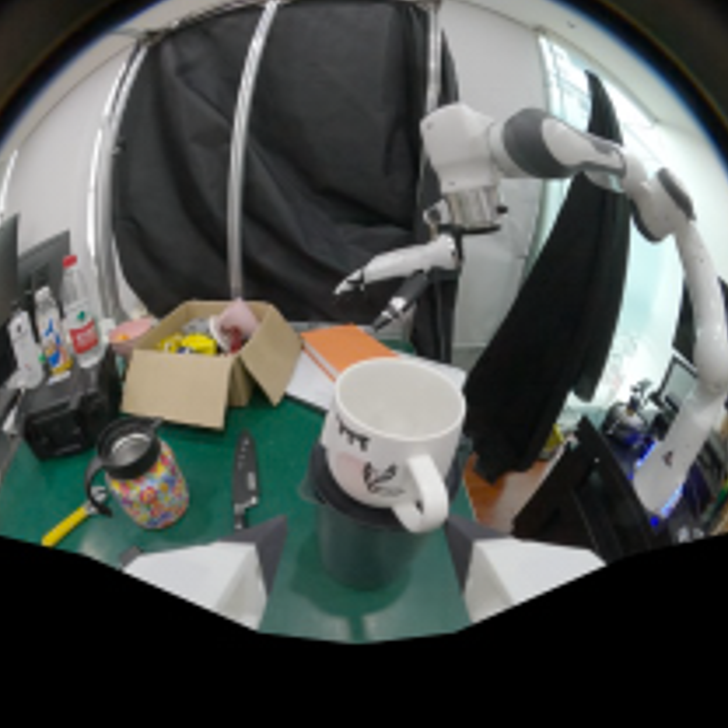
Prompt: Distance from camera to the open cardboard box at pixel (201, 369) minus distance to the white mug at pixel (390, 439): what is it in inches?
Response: 12.3

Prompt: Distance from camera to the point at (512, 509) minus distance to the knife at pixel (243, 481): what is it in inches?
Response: 29.8

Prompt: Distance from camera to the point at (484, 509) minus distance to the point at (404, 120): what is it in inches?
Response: 20.8

